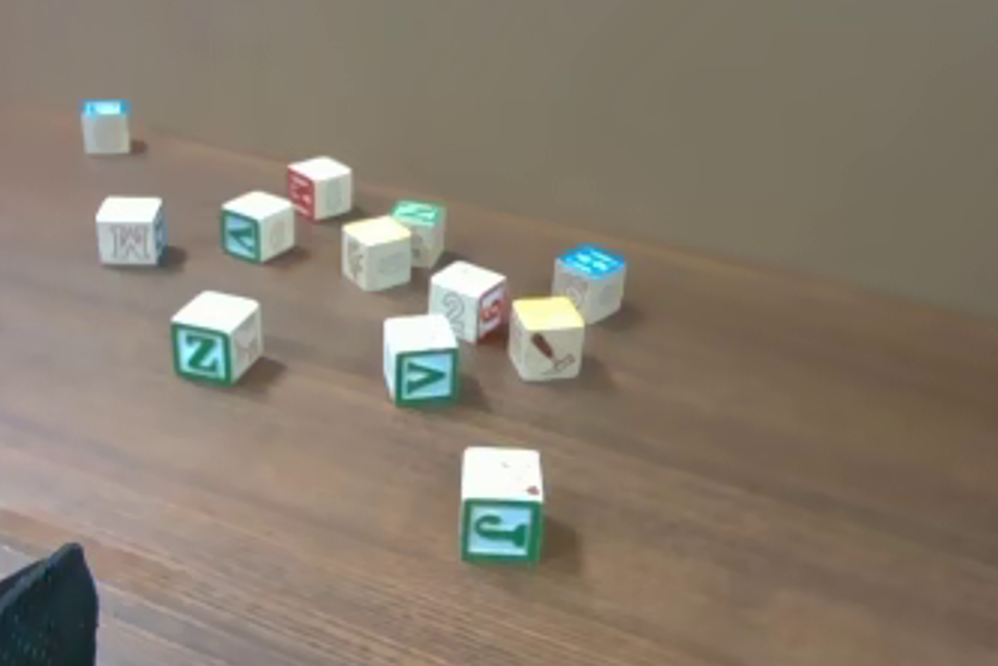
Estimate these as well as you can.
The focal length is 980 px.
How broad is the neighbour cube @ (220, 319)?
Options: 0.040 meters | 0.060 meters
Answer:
0.040 meters
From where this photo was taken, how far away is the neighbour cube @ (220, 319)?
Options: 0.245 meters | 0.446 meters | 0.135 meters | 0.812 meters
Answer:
0.446 meters
